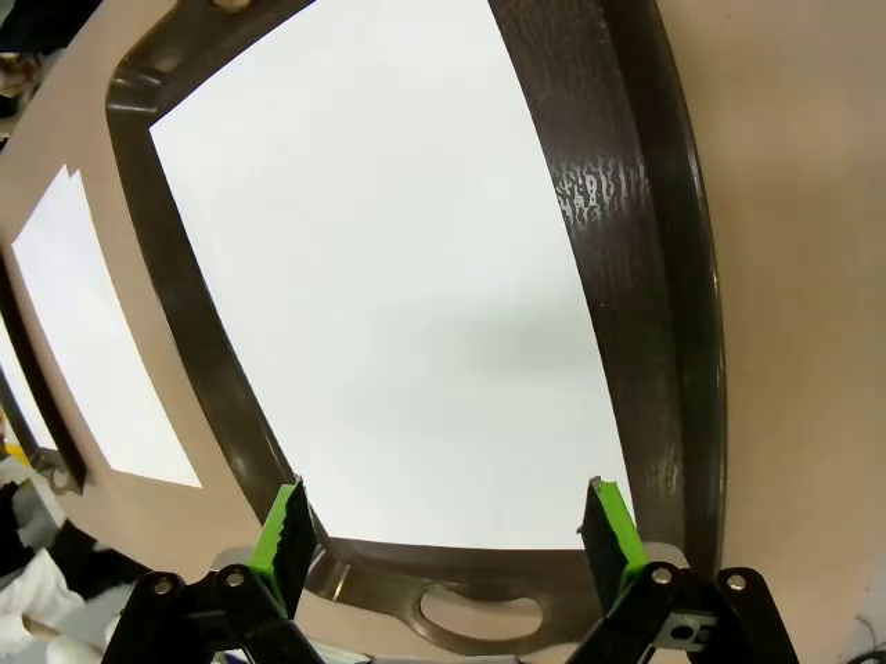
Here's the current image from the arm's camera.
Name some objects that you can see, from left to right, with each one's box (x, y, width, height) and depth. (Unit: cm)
white paper sheet: [0, 321, 57, 129], 57.4 cm
white paper sheet: [12, 167, 189, 320], 37.6 cm
dark brown tray: [107, 0, 618, 654], 15.2 cm
white paper sheet: [152, 0, 477, 549], 20.9 cm

